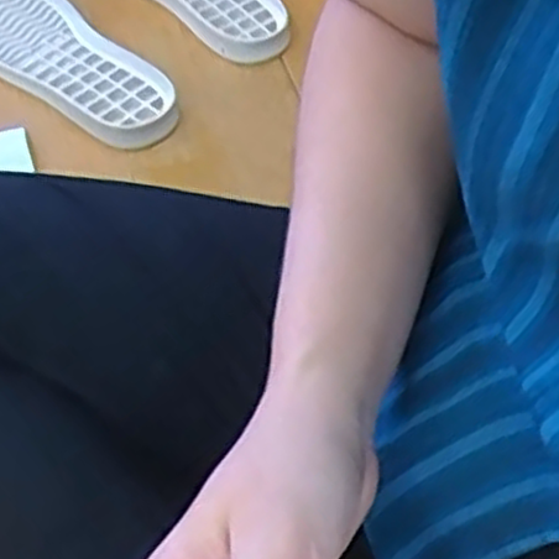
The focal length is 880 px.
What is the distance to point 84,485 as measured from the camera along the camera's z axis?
40.6 cm

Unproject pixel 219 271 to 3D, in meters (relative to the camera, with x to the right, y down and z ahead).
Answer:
(-0.032, -0.004, 0.466)

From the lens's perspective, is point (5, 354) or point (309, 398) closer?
point (309, 398)

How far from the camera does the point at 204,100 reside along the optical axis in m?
0.77

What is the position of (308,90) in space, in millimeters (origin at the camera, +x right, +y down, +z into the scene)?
(13, -86, 398)

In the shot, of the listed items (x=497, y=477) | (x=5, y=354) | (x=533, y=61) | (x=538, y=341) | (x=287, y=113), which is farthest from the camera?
(x=287, y=113)

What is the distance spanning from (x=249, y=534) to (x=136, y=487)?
14.9 centimetres

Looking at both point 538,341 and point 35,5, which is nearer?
point 538,341

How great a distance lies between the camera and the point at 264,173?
0.71m

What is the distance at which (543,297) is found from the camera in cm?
29.6

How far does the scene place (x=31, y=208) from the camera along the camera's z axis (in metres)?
0.48

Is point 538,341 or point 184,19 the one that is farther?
point 184,19

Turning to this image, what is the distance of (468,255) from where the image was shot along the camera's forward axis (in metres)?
0.38

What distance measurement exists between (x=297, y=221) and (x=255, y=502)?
0.13 m

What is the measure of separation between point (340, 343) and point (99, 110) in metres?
0.48

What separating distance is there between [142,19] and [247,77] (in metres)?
0.13

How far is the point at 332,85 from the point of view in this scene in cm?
38.8

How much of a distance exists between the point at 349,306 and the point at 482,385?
0.212 feet

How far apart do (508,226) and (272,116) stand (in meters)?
0.49

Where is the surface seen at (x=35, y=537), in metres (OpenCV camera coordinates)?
(-0.111, 0.117, 0.399)

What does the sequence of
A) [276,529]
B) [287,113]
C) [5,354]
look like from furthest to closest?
[287,113] > [5,354] > [276,529]

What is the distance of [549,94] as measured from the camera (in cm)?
24.0

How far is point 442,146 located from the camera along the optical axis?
38.4cm
